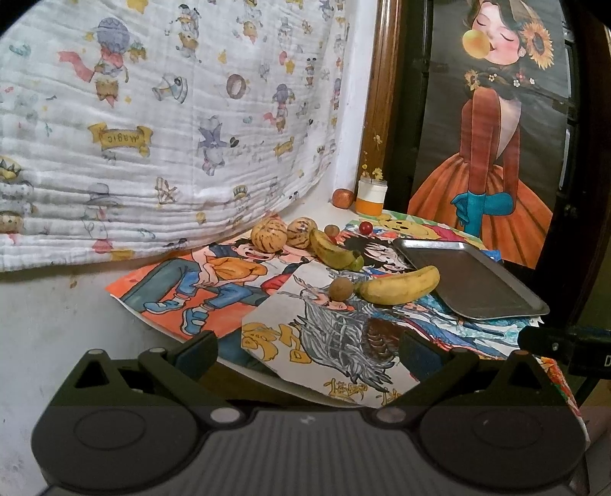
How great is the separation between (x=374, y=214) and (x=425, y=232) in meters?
0.153

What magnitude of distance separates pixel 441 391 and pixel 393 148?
102.8cm

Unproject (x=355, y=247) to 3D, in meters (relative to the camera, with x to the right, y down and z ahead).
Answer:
(0.084, -0.033, 0.509)

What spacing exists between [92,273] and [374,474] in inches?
11.92

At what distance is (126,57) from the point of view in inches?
6.43

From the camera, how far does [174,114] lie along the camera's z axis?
0.243m

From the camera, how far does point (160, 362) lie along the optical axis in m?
0.081

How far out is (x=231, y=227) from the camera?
39.8 centimetres

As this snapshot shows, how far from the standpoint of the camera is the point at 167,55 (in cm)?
20.0

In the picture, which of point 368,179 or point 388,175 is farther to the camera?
point 388,175

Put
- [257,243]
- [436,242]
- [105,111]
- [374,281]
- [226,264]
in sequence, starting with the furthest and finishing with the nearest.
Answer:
[436,242], [257,243], [226,264], [374,281], [105,111]

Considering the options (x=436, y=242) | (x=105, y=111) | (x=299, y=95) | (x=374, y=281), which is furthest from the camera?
(x=436, y=242)

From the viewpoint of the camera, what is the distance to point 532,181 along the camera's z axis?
77.7 cm

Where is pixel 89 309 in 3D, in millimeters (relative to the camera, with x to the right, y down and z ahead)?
(-222, 45, 223)

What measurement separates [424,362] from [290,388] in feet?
0.357

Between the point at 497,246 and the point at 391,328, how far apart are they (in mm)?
919

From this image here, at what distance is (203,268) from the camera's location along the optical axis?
1.094 feet

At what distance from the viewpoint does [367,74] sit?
71.6cm

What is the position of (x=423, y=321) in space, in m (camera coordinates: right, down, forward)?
(0.125, 0.061, 0.288)

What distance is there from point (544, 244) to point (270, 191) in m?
1.047

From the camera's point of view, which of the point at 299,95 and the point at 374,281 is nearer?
the point at 374,281

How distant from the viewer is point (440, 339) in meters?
0.265

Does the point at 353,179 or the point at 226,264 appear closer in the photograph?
the point at 226,264
